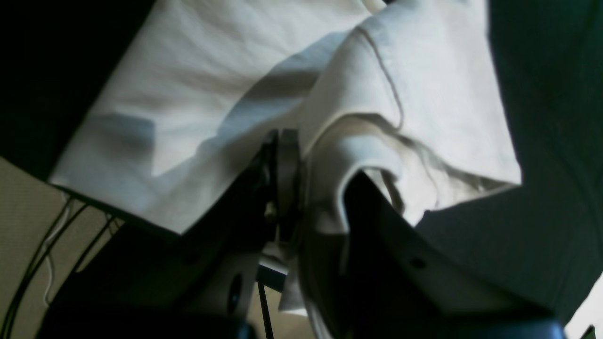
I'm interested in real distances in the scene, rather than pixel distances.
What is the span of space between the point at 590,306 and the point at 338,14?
58.3 centimetres

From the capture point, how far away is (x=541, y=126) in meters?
0.26

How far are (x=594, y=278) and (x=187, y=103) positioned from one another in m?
0.60

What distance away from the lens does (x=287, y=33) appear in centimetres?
16.6

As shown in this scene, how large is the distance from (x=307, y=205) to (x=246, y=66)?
111 millimetres

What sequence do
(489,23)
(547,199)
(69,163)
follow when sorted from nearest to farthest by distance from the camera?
(69,163) → (489,23) → (547,199)

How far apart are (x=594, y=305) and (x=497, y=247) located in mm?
299

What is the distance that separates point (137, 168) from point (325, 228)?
13.4 centimetres

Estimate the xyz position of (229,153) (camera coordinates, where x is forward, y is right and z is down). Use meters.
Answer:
(0.169, -0.048, -0.011)

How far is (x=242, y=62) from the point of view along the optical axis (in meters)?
0.16

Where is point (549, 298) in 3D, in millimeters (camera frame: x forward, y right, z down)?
(360, 351, 183)

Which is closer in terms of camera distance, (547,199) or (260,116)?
(260,116)

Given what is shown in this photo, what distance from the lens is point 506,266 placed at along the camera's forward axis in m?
0.31

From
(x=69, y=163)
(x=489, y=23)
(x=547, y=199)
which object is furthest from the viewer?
(x=547, y=199)

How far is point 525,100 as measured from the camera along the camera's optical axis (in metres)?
0.25

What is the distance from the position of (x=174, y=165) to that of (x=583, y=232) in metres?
0.50

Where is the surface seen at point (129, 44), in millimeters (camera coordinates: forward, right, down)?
(142, -96, -69)

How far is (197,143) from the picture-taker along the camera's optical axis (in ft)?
0.55

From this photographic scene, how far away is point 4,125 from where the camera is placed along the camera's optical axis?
0.446 ft

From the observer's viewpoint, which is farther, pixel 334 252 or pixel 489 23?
pixel 489 23

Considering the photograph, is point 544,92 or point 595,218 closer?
point 544,92

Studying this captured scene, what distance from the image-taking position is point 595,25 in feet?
0.82

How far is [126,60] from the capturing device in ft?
0.47
